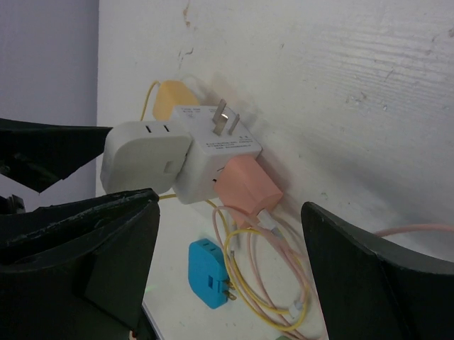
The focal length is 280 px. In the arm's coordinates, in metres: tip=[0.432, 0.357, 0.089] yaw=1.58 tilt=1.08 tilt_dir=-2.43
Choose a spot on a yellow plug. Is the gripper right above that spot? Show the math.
Yellow plug: pixel (174, 93)
Spot straight below the gripper: (314, 189)
Error right in the image ~ -0.117 m
Error up in the image ~ 0.074 m
Image right, in the arm's axes = (cos(yaw), sin(yaw)) = (cos(1.58), sin(1.58)) = (-0.009, 1.000)
Image up, in the arm's axes = (-sin(yaw), cos(yaw)) = (-1.000, -0.009)
Move = error right * image right + error up * image up = -0.117 * (-0.009, 1.000) + 0.074 * (-1.000, -0.009) = (-0.073, -0.118) m
New position = tip + move = (0.432, 0.357) + (-0.073, -0.118) = (0.359, 0.239) m
Distance to move = sqrt((-0.073)**2 + (-0.118)**2) = 0.139 m
Lined up (within 0.02 m)? 0.139 >= 0.02, so no
